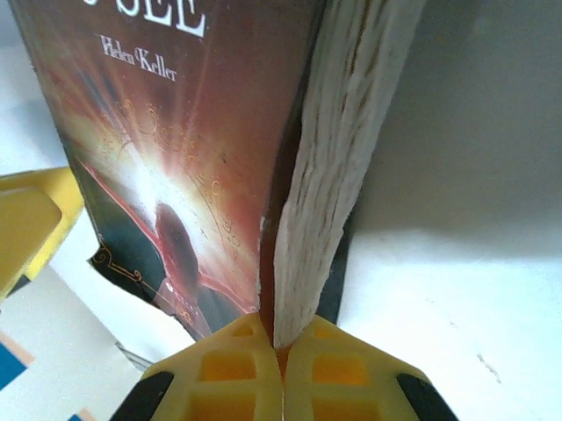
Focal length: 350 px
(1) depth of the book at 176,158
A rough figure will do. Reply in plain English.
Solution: From the lens, the book at 176,158 is about 0.10 m away.
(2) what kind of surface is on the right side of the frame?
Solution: A plain white or light grey surface
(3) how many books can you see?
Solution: One
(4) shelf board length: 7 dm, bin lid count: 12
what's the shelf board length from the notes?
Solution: 7 dm
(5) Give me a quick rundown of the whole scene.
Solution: A worn paperback with Helen Keller's name on the cover is seen up close, with yellow gripper fingers at its lower edge. The cover art shows a figure with outstretched arms in front of a bright glow. The surroundings are mostly white, with another yellow part at the left edge.
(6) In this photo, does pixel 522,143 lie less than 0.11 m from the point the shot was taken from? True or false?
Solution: true
